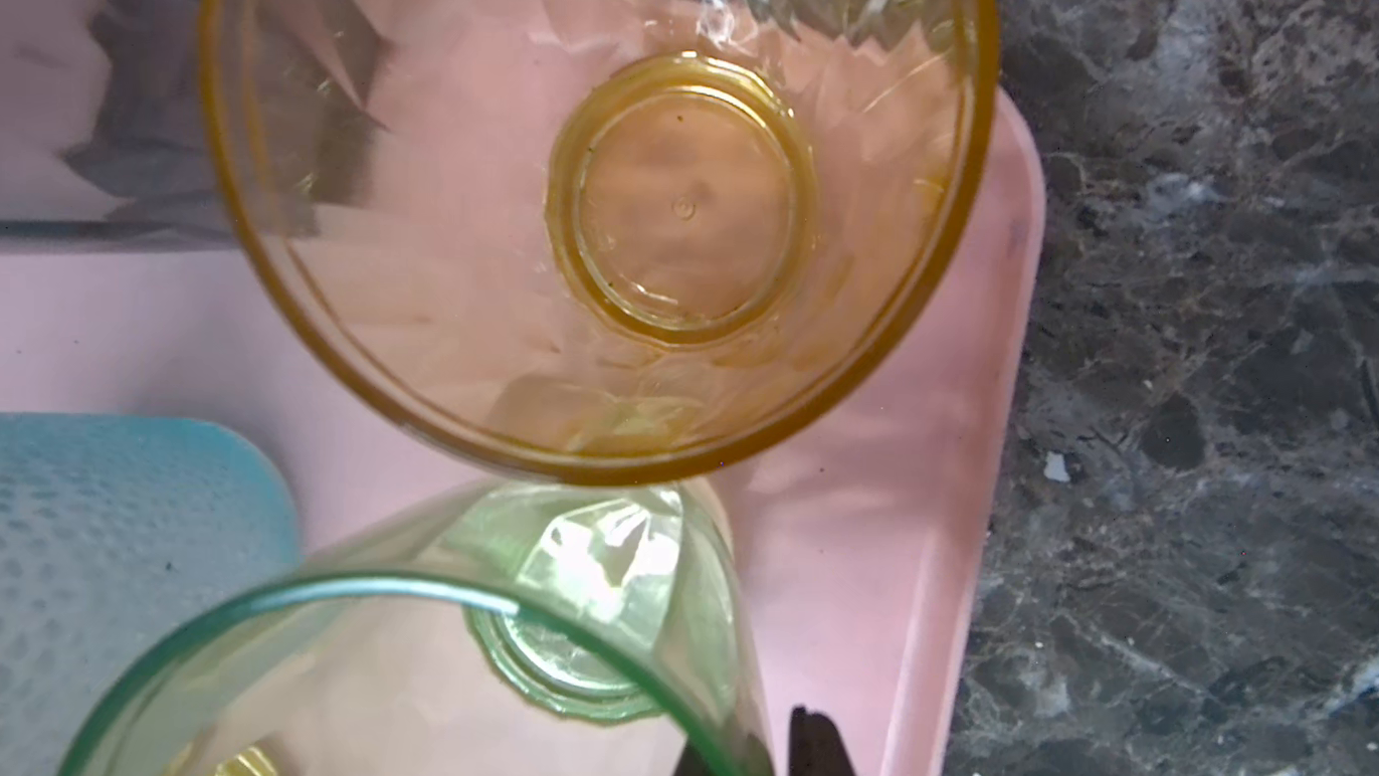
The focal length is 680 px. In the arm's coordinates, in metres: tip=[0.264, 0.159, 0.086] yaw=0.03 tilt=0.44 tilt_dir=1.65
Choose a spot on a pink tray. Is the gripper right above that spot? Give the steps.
Pink tray: pixel (856, 511)
Where the gripper would land: (757, 578)
Error right in the image ≈ 0.024 m
Error up in the image ≈ 0.015 m
Image right, in the arm's axes = (cos(yaw), sin(yaw)) = (cos(0.03), sin(0.03)) = (1.000, 0.030)
Image up, in the arm's axes = (-sin(yaw), cos(yaw)) = (-0.030, 1.000)
Move = error right × image right + error up × image up = 0.024 × (1.000, 0.030) + 0.015 × (-0.030, 1.000) = (0.024, 0.016) m
New position = tip + move = (0.264, 0.159) + (0.024, 0.016) = (0.288, 0.175) m
Distance to move = √(0.024² + 0.016²) = 0.029 m
Lined up (within 0.02 m)? 0.029 ≥ 0.02, so no
